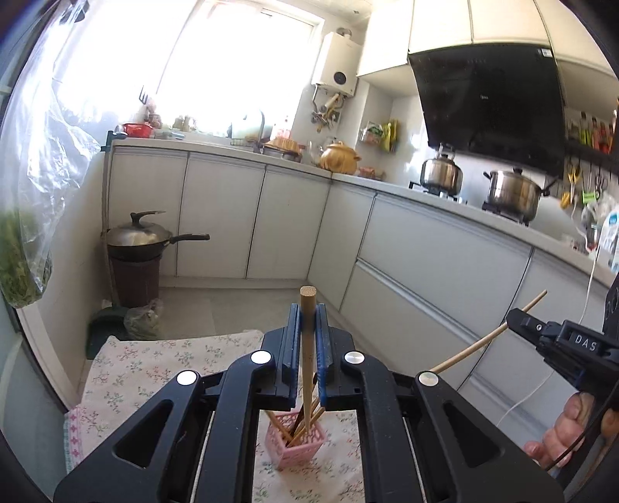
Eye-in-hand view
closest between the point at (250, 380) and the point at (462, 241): point at (250, 380)
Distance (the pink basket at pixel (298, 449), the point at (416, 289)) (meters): 0.732
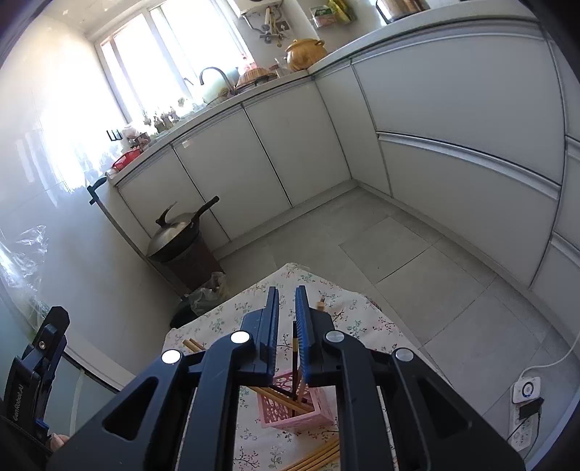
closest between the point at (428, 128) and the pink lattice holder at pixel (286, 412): pink lattice holder at pixel (286, 412)
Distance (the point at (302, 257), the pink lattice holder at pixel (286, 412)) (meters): 0.815
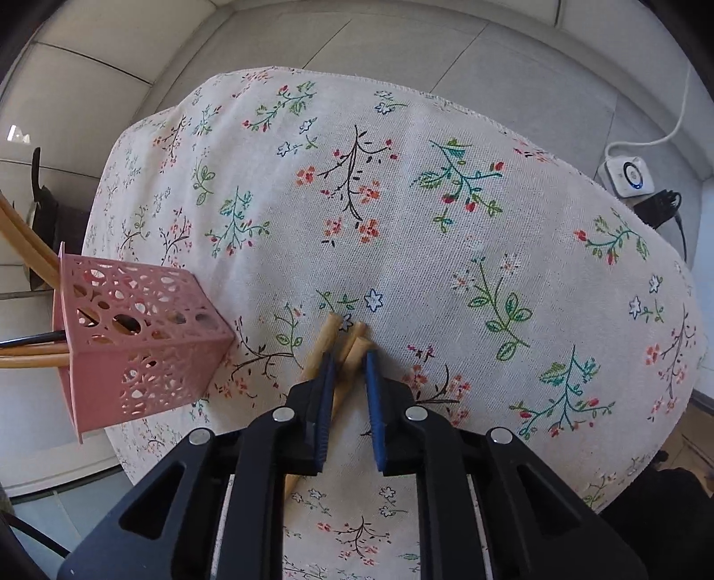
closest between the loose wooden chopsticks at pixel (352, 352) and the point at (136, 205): loose wooden chopsticks at pixel (352, 352)
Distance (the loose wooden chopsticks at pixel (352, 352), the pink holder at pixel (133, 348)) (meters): 0.100
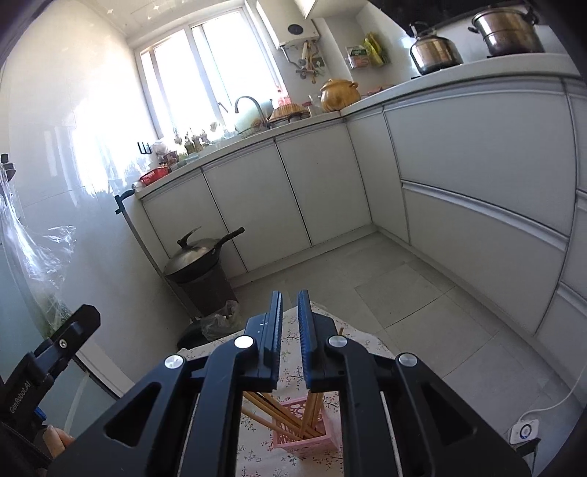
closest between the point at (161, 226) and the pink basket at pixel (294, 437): pink basket at pixel (294, 437)
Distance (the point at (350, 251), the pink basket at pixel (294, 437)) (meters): 1.166
